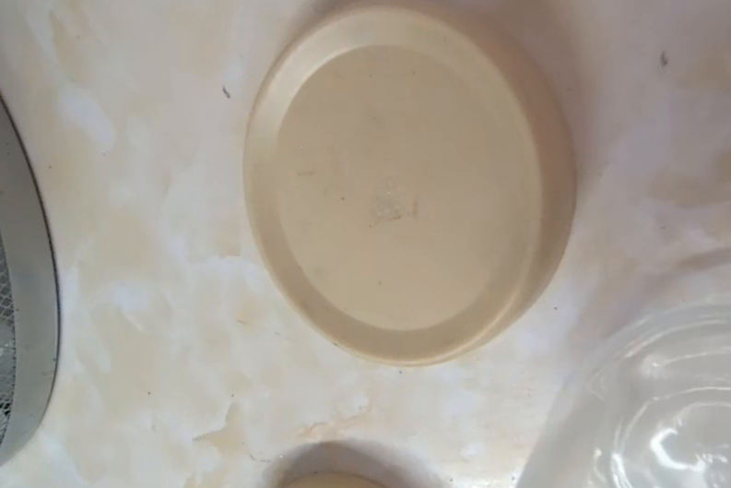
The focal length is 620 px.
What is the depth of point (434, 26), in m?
0.14
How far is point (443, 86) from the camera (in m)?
0.14
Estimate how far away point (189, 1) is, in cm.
17.9
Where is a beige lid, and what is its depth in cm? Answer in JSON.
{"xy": [406, 148], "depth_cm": 14.6}
